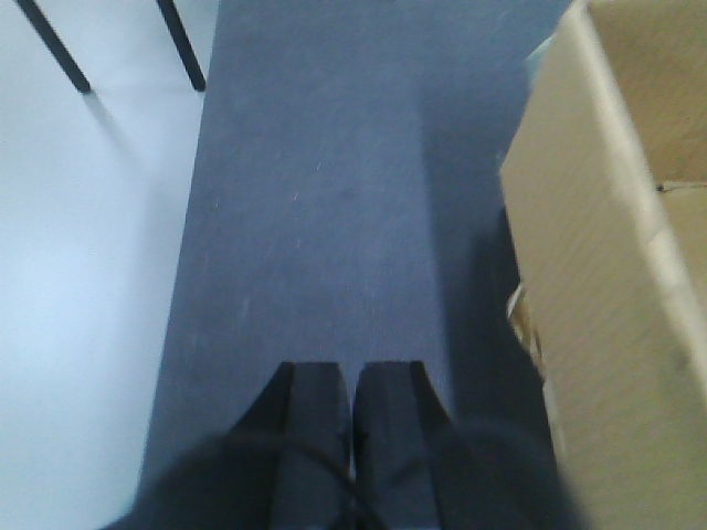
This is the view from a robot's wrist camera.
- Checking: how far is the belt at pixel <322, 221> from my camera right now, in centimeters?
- 47.1 cm
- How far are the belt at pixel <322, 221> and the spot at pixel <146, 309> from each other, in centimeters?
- 97.5 cm
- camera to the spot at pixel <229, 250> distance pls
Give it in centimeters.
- 46.5 cm
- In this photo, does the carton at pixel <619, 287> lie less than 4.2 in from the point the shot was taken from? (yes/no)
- no
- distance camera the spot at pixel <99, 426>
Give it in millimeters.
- 1188 mm
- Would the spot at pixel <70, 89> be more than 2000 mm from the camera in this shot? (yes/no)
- no
